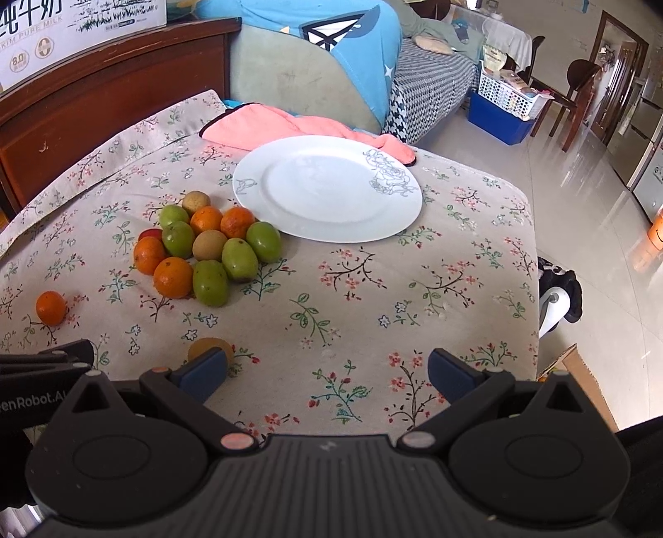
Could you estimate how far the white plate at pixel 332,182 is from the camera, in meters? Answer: Approx. 0.334m.
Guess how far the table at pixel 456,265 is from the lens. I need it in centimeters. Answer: Approx. 28.2cm.
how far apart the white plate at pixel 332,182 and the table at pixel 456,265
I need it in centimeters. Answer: Approx. 16.2cm.
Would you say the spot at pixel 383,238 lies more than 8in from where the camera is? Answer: Yes.
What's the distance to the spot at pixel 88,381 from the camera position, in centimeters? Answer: Approx. 6.4cm.
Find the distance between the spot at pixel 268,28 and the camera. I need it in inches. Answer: Approx. 15.8in.
